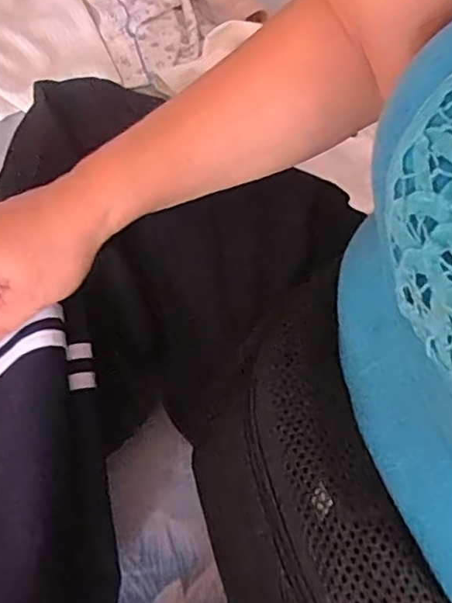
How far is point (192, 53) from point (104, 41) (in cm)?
11.4

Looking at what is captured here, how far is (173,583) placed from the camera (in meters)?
0.463

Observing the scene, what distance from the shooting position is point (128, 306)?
419mm

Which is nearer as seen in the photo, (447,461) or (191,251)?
(447,461)

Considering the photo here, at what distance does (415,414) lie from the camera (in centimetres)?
26.0

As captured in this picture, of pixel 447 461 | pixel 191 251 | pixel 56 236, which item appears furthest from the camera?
pixel 191 251

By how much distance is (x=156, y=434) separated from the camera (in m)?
0.493

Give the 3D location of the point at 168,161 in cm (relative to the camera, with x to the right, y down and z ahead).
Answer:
(-3.5, -8.4, 35.2)

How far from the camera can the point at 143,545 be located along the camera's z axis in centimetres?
46.9

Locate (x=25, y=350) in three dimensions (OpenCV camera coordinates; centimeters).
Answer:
(-12.5, 2.9, 37.1)

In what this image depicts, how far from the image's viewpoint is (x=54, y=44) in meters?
0.706

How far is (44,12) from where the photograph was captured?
71.3 cm

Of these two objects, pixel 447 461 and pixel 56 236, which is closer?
pixel 447 461

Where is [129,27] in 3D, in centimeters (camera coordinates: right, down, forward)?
(-12.3, -34.9, 73.1)

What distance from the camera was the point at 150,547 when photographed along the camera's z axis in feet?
1.541

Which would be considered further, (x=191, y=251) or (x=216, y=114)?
(x=191, y=251)

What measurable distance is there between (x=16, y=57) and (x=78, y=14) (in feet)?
0.365

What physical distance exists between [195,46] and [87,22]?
0.467 ft

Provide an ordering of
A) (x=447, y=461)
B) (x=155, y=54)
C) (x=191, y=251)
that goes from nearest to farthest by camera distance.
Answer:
(x=447, y=461), (x=191, y=251), (x=155, y=54)

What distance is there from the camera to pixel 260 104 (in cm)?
34.5

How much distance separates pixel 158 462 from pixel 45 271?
208 mm

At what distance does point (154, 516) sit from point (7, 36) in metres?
0.565

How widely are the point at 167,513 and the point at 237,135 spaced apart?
0.293 m
